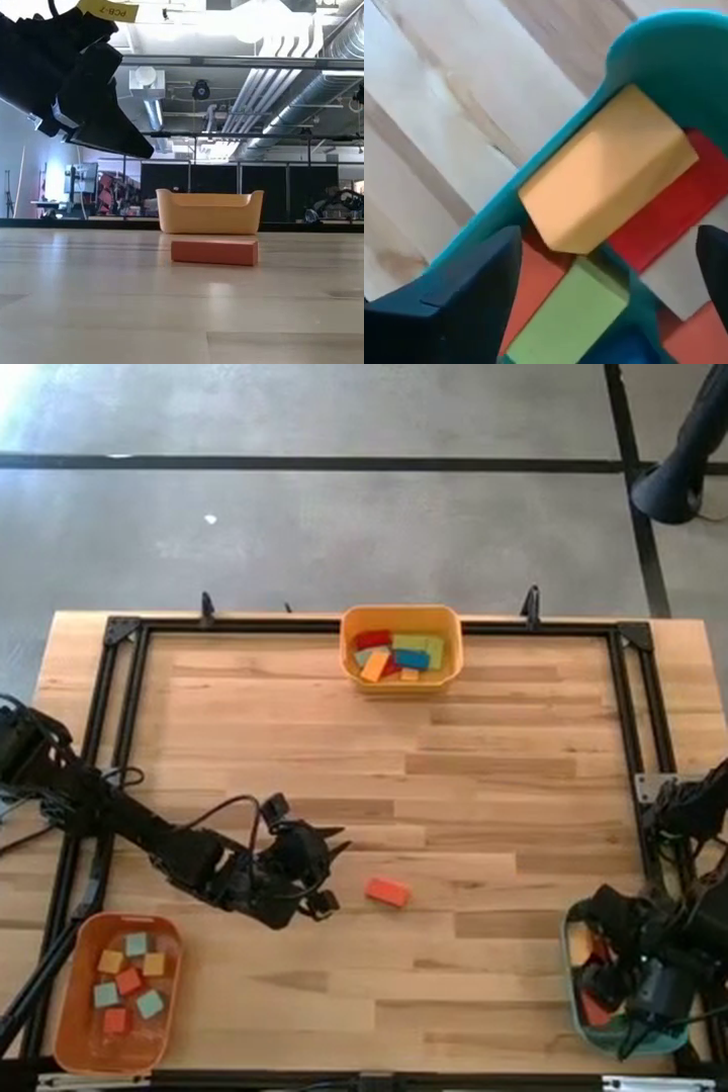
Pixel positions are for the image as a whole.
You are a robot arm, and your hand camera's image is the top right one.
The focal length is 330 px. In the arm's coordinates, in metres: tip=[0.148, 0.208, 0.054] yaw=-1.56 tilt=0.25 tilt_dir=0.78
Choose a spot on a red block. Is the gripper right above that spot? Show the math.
Red block: at (682, 203)
Going straight down, the gripper lands at: (620, 218)
Error right in the image ≈ 0.024 m
Error up in the image ≈ 0.006 m
Image right, in the arm's axes = (cos(yaw), sin(yaw)) = (cos(-1.56), sin(-1.56)) = (0.011, -1.000)
Image up, in the arm's axes = (-sin(yaw), cos(yaw)) = (1.000, 0.011)
Move = error right · image right + error up · image up = 0.024 · (0.011, -1.000) + 0.006 · (1.000, 0.011) = (0.006, -0.024) m
New position = tip + move = (0.148, 0.208) + (0.006, -0.024) = (0.154, 0.184) m
Distance to move = √(0.006² + (-0.024)²) = 0.025 m
Lined up (within 0.02 m)? 0.025 ≥ 0.02, so no
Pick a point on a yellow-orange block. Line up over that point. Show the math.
Yellow-orange block: at (606, 182)
Going straight down, the gripper lands at: (620, 218)
Error right in the image ≈ -0.006 m
Error up in the image ≈ 0.015 m
Image right, in the arm's axes = (cos(yaw), sin(yaw)) = (cos(-1.56), sin(-1.56)) = (0.011, -1.000)
Image up, in the arm's axes = (-sin(yaw), cos(yaw)) = (1.000, 0.011)
Move = error right · image right + error up · image up = -0.006 · (0.011, -1.000) + 0.015 · (1.000, 0.011) = (0.015, 0.006) m
New position = tip + move = (0.148, 0.208) + (0.015, 0.006) = (0.163, 0.214) m
Distance to move = √(0.015² + 0.006²) = 0.016 m
Lined up to begin with (within 0.02 m)? 0.016 < 0.02, so yes
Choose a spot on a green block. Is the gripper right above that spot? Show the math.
Green block: at (571, 314)
Going straight down, the gripper lands at: (620, 218)
Error right in the image ≈ -0.023 m
Error up in the image ≈ -0.052 m
Image right, in the arm's axes = (cos(yaw), sin(yaw)) = (cos(-1.56), sin(-1.56)) = (0.011, -1.000)
Image up, in the arm's axes = (-sin(yaw), cos(yaw)) = (1.000, 0.011)
Move = error right · image right + error up · image up = -0.023 · (0.011, -1.000) + (-0.052) · (1.000, 0.011) = (-0.052, 0.022) m
New position = tip + move = (0.148, 0.208) + (-0.052, 0.022) = (0.096, 0.230) m
Distance to move = √((-0.052)² + 0.022²) = 0.056 m
Lined up (within 0.02 m)? 0.056 ≥ 0.02, so no
